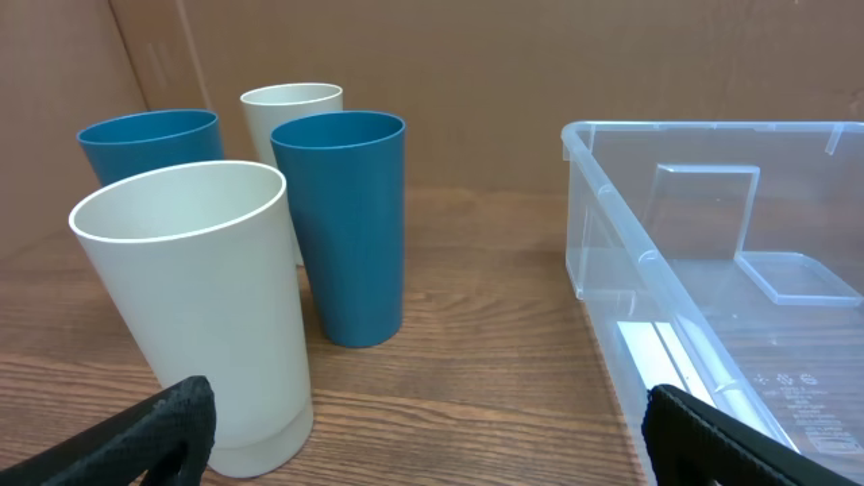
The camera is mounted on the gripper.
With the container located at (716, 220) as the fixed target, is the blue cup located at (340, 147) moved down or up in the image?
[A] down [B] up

[A]

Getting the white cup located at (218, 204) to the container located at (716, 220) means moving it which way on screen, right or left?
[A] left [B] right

[B]

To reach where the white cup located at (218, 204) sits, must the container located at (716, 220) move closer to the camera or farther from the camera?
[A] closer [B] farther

[A]

